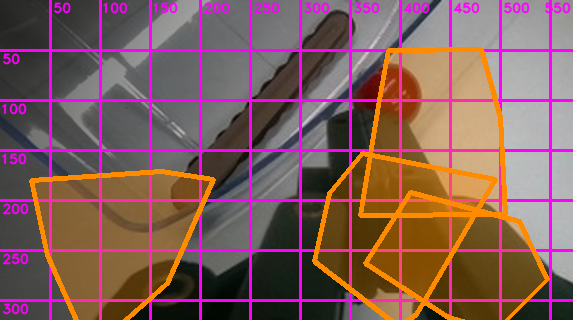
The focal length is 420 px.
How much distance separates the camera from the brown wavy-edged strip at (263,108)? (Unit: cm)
13.0
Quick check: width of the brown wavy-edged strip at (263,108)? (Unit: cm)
1.0
